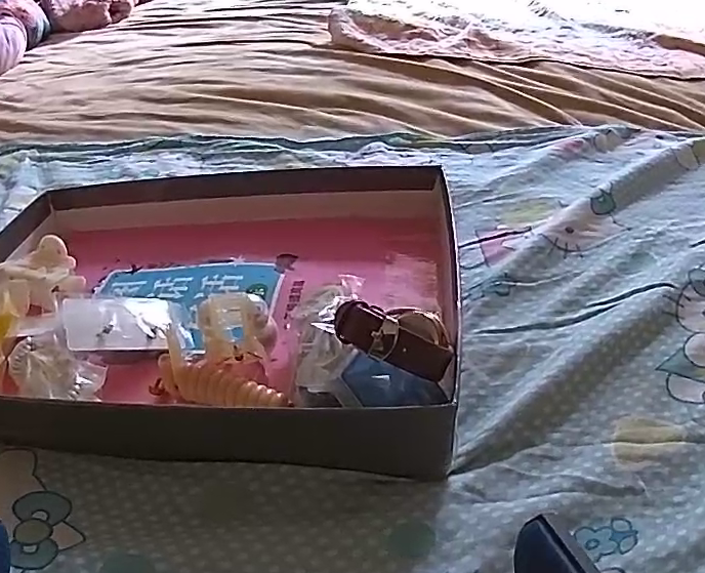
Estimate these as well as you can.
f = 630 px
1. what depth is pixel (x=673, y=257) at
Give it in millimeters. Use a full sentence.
The z-distance from the camera to pixel (x=673, y=257) is 349 millimeters.
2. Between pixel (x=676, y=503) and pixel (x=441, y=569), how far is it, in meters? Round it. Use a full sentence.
The estimated distance from pixel (x=676, y=503) to pixel (x=441, y=569) is 0.10 meters.
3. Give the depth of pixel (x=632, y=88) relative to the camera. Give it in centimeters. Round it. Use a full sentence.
Pixel (x=632, y=88) appears at a camera distance of 64 centimeters.
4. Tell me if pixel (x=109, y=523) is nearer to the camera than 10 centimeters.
no
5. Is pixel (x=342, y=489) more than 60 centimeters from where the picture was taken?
no
